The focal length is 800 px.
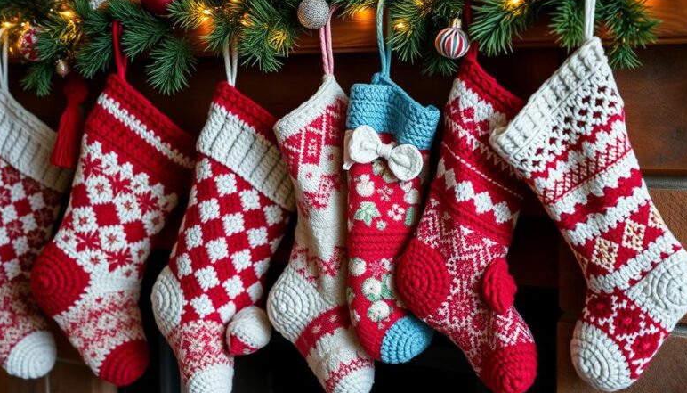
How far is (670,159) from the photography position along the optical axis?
3.43 feet

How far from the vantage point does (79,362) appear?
1670 mm

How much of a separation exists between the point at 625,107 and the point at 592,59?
0.10m

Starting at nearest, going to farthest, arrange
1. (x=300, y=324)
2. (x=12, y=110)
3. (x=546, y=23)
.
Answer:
(x=546, y=23) → (x=300, y=324) → (x=12, y=110)

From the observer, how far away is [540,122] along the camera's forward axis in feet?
3.40

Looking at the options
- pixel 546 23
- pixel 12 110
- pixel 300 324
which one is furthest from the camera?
pixel 12 110

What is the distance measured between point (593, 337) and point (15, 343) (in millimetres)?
1111

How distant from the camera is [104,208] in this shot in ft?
4.64

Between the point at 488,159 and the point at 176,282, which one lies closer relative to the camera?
the point at 488,159

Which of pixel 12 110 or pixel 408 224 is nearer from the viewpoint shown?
pixel 408 224

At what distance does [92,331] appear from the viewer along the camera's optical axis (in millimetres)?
1481

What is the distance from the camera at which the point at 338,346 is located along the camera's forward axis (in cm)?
124

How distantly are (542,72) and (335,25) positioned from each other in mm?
313

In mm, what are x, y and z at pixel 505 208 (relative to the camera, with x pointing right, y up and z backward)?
(227, -17, -1127)

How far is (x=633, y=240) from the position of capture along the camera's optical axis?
1021 mm

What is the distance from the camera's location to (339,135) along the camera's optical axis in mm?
1236

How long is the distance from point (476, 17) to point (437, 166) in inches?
9.5

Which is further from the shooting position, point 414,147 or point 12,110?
point 12,110

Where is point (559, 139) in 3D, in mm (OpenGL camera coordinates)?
(280, 74, -1046)

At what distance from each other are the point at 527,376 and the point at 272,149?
20.8 inches

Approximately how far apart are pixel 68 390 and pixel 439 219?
982 millimetres

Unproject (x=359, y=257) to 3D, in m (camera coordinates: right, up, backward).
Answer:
(0.02, -0.09, -1.18)

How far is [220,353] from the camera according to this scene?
4.46 ft
